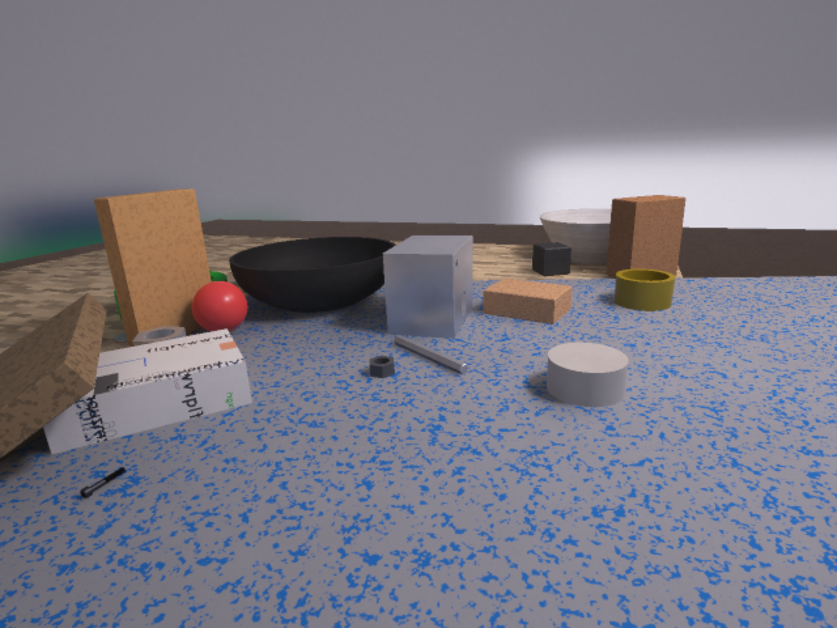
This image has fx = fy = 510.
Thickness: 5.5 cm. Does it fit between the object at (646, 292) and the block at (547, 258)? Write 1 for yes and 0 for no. 1
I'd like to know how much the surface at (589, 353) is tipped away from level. 0°
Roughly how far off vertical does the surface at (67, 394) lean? 0°
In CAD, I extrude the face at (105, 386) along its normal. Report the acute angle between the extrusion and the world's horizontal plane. 88°
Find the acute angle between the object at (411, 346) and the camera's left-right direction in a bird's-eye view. 52°
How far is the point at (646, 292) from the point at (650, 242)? 10.9 cm
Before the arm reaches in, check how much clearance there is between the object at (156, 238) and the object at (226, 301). 0.4 cm
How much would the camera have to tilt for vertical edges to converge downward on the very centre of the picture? 72°
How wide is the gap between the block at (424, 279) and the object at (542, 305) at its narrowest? 1.2 cm
